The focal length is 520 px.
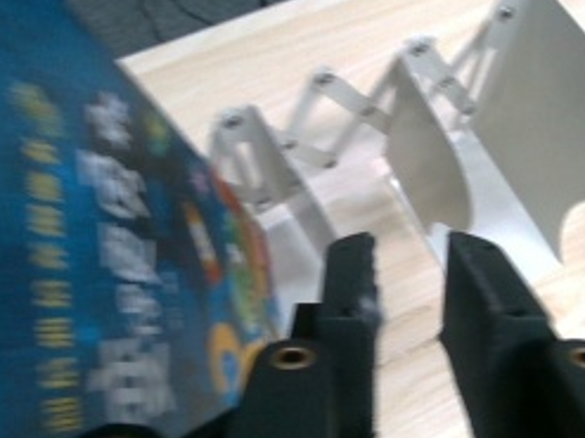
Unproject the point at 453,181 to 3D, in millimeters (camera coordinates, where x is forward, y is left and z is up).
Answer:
(280, -91, 21)

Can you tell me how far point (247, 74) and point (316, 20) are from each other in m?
0.085

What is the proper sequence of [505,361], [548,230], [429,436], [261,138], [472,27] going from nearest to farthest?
[505,361]
[261,138]
[429,436]
[548,230]
[472,27]

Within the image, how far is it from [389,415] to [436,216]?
0.148m

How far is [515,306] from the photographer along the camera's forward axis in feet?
0.244

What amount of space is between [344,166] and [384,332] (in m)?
0.141

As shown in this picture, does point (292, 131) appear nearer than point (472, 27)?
Yes

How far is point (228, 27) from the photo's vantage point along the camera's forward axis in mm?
492

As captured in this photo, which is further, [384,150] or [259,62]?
[259,62]

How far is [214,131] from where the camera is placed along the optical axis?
28.6 centimetres

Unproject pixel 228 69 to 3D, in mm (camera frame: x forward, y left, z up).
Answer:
(476, 54, 132)

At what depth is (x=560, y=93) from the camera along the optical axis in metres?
0.296

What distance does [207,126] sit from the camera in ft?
1.496

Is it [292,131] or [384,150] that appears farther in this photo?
[384,150]

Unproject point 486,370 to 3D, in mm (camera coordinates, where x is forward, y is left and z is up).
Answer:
(74, -30, -23)

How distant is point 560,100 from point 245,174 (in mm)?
202

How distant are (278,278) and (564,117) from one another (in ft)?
0.763

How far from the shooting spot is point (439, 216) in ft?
1.100

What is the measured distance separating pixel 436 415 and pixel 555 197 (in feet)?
0.590

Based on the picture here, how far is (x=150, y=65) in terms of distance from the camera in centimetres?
48.4

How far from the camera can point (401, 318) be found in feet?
1.254

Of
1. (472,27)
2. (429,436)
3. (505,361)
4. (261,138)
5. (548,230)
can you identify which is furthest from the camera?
(472,27)

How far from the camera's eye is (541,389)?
6.7 centimetres
